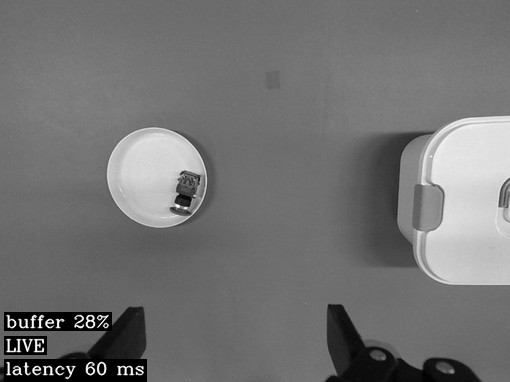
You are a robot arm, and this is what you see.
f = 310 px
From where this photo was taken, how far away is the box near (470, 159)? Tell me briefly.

Somewhere near 40.4 centimetres.

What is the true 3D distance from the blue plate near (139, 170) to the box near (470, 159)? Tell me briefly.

53.2 centimetres or so.

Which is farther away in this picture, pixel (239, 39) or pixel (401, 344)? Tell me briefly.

It would be pixel (401, 344).

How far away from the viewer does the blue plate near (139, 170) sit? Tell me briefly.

57.8 centimetres or so.

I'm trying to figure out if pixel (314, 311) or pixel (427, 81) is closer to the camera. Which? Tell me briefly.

Pixel (427, 81), it seems.

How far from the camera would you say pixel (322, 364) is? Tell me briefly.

It's roughly 64.3 centimetres from the lens.

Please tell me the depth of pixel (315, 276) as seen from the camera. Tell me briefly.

Roughly 60.8 centimetres from the viewpoint.

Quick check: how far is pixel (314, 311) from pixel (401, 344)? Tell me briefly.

Close to 19.4 centimetres.

